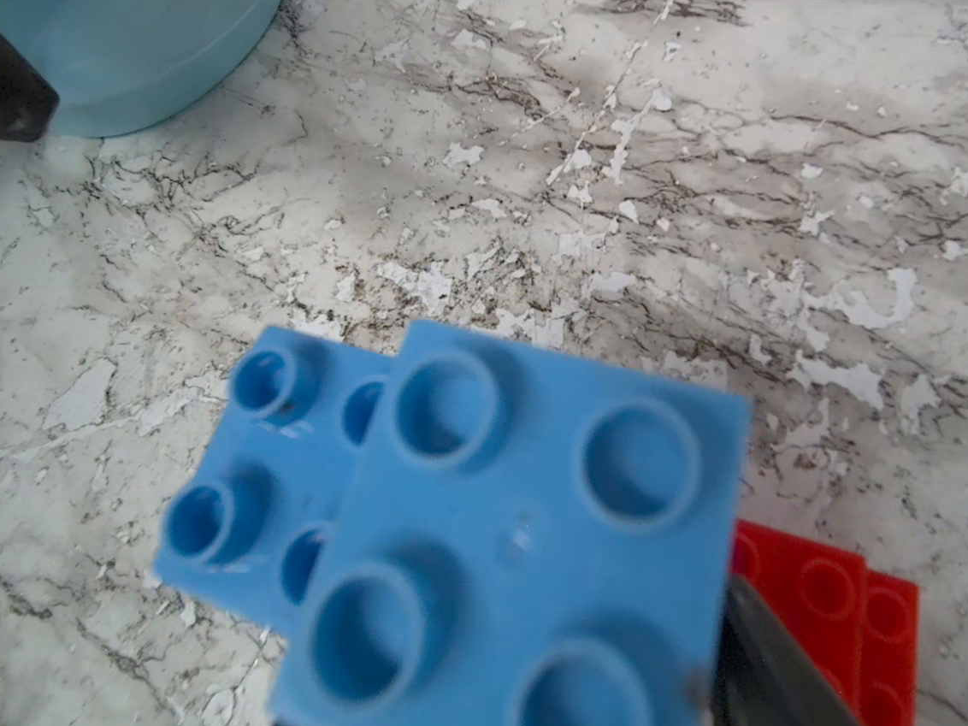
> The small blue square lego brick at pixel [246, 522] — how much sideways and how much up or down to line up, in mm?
34mm left and 38mm up
